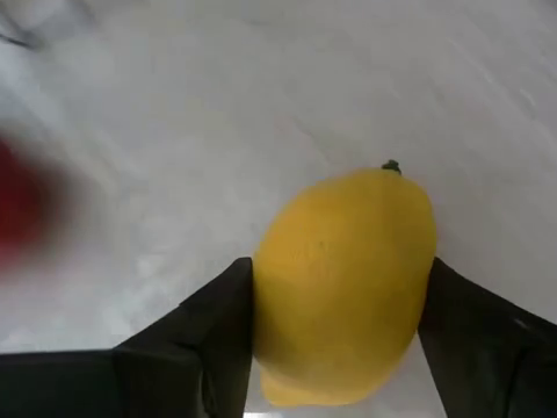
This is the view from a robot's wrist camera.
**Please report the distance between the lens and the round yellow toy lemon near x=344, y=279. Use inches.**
3.2

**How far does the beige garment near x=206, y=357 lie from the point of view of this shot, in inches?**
Not found

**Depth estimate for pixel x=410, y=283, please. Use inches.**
3.4

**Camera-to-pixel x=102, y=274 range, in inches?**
6.0

